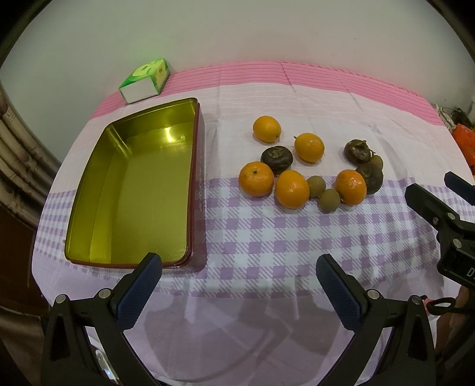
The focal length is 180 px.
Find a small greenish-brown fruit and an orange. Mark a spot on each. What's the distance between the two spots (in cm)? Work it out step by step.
Small greenish-brown fruit: at (317, 184), depth ~ 18.6 cm
Orange: at (292, 191), depth ~ 17.4 cm
Gap in the image plane ~ 3.4 cm
Depth gap = 18.6 - 17.4 = 1.2 cm
Straight-line distance = sqrt(gap in the image plane**2 + depth gap**2) = sqrt(3.4**2 + 1.2**2) = 3.6 cm
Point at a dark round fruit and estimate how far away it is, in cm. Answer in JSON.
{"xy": [371, 173], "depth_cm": 18.0}
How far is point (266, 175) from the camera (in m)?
0.19
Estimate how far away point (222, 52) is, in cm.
36.6
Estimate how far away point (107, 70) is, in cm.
34.5
